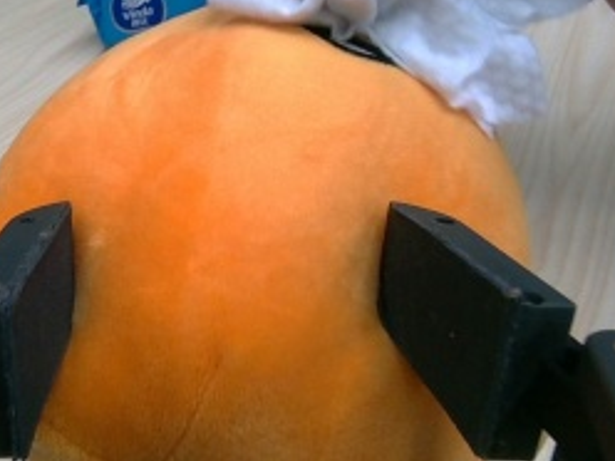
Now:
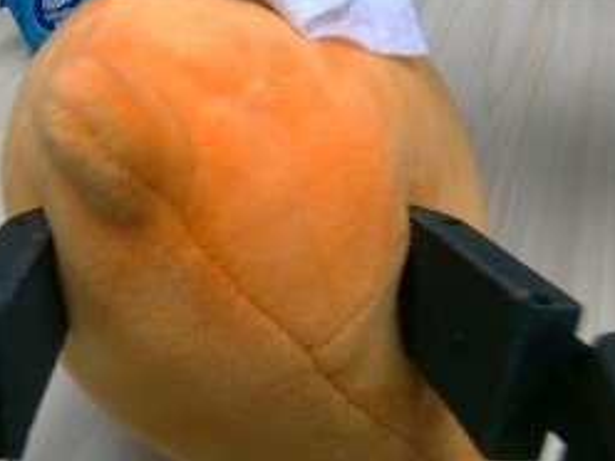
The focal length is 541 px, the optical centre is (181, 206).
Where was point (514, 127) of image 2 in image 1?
[601, 145]
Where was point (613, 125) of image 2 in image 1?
out of view
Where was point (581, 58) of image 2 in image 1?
out of view
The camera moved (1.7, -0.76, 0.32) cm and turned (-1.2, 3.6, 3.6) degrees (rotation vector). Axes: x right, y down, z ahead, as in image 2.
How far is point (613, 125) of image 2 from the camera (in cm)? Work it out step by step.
In image 1: out of view, so can't triangulate
Depth by eye: about 23.6 cm
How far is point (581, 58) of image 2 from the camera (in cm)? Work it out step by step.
In image 1: out of view, so can't triangulate
Depth by eye: about 27.8 cm
